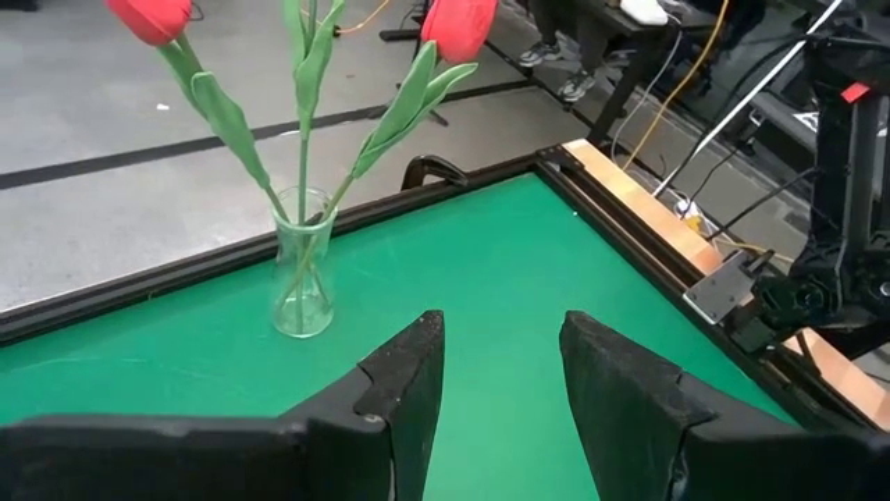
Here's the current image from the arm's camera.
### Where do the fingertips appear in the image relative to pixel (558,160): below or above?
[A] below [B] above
[A]

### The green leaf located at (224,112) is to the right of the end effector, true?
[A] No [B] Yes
[A]

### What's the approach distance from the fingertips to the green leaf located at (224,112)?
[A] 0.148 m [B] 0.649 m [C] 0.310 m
[A]

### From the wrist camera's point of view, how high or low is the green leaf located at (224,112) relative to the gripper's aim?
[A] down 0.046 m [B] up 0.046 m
[B]

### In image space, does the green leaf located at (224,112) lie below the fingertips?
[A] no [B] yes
[A]

